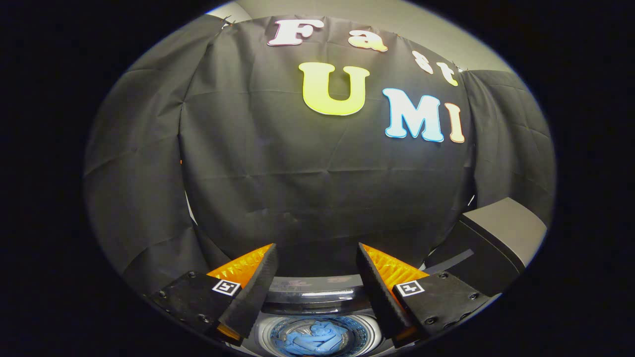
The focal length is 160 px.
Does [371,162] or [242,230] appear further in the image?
[371,162]

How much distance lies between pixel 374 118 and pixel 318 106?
257 mm

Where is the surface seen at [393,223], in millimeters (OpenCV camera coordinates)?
(395, 238, 801)

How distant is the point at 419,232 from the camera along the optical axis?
0.862 metres

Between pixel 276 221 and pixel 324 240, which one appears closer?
pixel 276 221

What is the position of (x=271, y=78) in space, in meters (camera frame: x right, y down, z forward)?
(-0.201, -0.498, 0.499)

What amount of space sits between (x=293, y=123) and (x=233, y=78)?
0.356 metres

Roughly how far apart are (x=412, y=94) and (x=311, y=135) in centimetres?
59.8

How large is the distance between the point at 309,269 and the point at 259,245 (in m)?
0.362

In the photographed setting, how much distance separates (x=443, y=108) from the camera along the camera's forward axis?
0.636 m

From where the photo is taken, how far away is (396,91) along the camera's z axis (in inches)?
24.01

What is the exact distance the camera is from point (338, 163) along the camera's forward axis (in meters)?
0.680

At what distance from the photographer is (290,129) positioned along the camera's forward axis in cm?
59.7

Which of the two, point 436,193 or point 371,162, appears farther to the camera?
point 436,193

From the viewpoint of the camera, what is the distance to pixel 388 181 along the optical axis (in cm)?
72.9

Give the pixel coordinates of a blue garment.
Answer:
[313,339]

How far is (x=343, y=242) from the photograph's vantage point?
0.786m

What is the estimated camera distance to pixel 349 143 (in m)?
0.664
